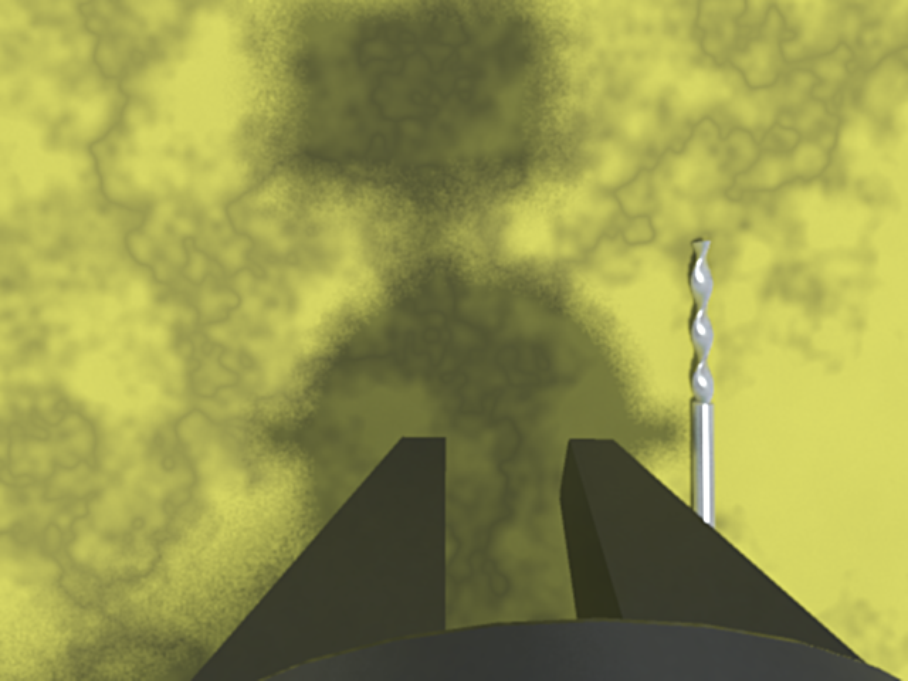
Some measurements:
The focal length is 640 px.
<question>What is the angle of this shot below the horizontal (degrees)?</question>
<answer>86</answer>
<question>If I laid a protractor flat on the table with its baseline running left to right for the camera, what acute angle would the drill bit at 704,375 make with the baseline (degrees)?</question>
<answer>88</answer>
